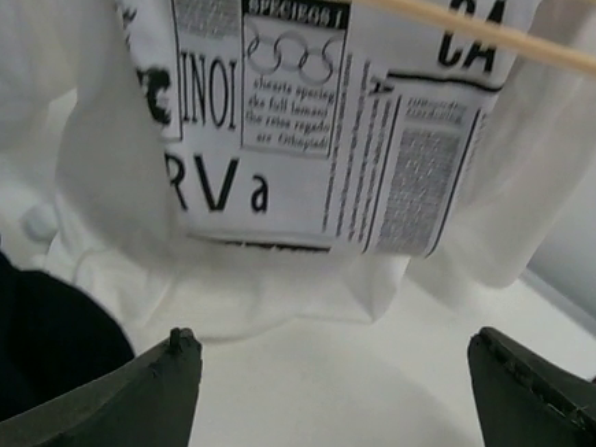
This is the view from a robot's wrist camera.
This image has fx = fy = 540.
Query: Compute the depth of the surface at column 310, row 347 in camera coordinates. Measure in cm. Leave out the unit.
Result: 50.0
Query: Tell me the distance from the viewpoint to the surface at column 147, row 76. Measure in cm. Leave out the unit.
Result: 31.7
Query: Is the surface at column 380, row 314 nearer to the point the photo was taken from than the surface at column 85, row 66?
Result: No.
Query: Which is more close to camera, the surface at column 356, row 183 or the surface at column 154, row 281?
Result: surface at column 356, row 183
Query: the camera and the surface at column 63, row 189 more than 23 centimeters apart?
Result: Yes.
